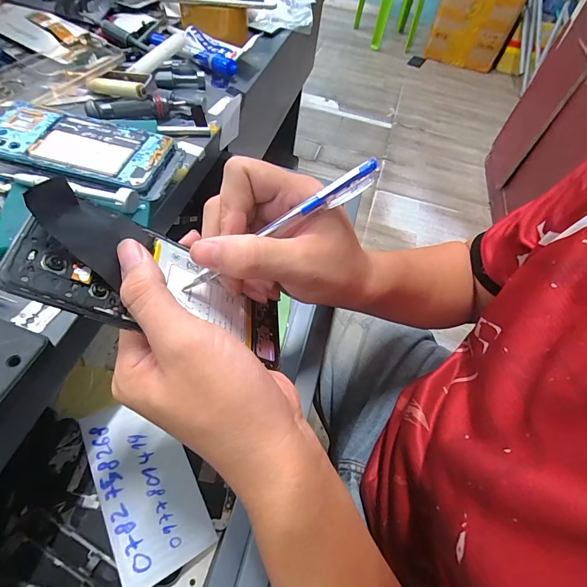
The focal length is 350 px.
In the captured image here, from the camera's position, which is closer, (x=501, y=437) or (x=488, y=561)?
(x=488, y=561)

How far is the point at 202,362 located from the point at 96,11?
1.812 ft

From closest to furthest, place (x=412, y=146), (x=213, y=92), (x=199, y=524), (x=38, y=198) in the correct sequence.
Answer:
(x=38, y=198), (x=199, y=524), (x=213, y=92), (x=412, y=146)

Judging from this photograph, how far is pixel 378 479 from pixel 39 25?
67.3 cm

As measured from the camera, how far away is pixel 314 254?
8.12 inches

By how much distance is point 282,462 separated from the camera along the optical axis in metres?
0.17

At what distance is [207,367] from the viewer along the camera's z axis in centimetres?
16.4

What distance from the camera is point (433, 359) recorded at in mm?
494

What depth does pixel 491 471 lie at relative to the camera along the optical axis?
21.8 centimetres

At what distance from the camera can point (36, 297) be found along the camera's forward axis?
15.4 centimetres

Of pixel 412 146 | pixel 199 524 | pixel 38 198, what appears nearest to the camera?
pixel 38 198

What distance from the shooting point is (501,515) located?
0.664ft

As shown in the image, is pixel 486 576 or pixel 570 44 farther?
pixel 570 44

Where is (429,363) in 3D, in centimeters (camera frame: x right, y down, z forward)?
(18.9, 9.8, 48.9)

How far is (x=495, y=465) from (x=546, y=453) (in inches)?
1.20

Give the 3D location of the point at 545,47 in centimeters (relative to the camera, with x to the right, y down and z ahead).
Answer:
(145.8, -142.5, 203.4)

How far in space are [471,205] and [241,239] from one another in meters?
1.53

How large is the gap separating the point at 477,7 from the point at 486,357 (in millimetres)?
2589

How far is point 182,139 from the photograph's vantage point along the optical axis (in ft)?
1.19

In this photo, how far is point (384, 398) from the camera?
46.3 cm

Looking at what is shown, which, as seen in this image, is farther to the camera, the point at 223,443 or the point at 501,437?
the point at 501,437

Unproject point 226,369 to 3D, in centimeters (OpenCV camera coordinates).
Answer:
(-3.3, 3.7, 16.7)

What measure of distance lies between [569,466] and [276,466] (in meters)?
0.16
